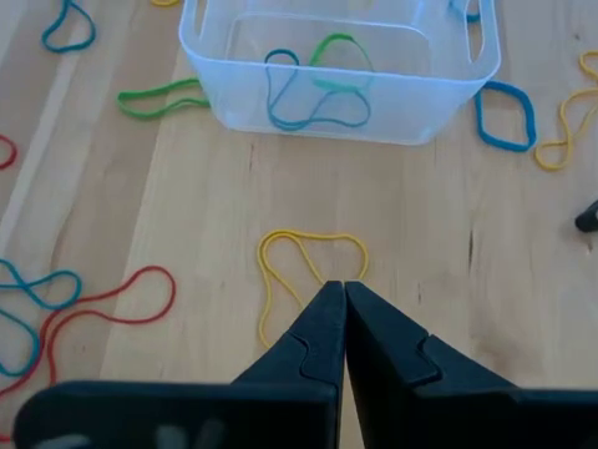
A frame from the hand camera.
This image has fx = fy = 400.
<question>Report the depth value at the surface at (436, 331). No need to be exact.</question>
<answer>~26 centimetres</answer>
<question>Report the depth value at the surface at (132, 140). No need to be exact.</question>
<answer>~30 centimetres</answer>
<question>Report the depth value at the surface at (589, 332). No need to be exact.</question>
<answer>~27 centimetres</answer>
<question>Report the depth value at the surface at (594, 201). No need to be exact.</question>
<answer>~30 centimetres</answer>
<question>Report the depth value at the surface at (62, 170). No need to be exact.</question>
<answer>~29 centimetres</answer>
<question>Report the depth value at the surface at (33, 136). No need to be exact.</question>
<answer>~30 centimetres</answer>
